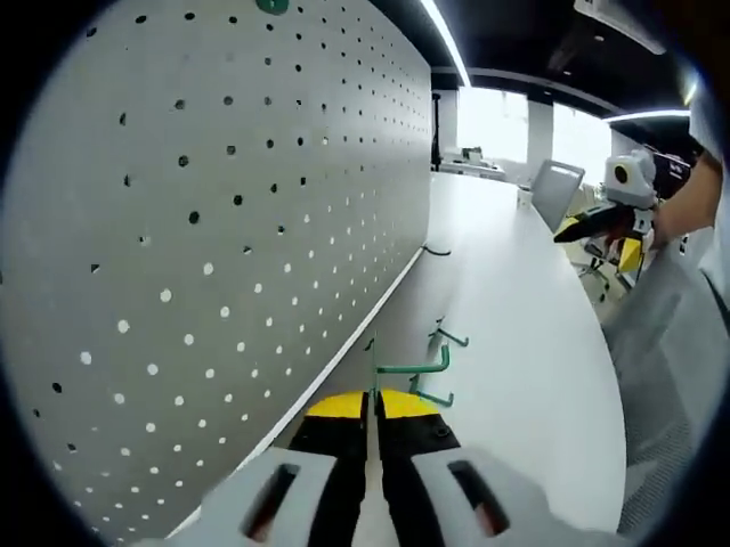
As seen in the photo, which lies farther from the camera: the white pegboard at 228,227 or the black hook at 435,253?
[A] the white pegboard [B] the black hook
B
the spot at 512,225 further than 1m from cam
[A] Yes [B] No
B
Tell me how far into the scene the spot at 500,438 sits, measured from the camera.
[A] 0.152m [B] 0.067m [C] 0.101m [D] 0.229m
A
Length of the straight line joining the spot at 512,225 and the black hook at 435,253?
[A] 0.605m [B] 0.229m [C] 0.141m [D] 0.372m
D
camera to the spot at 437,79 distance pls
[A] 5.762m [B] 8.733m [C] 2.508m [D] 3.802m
D
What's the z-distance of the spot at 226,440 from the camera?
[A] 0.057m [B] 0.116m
B
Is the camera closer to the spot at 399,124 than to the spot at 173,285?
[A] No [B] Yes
A
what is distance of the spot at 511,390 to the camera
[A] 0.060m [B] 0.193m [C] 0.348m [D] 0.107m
B
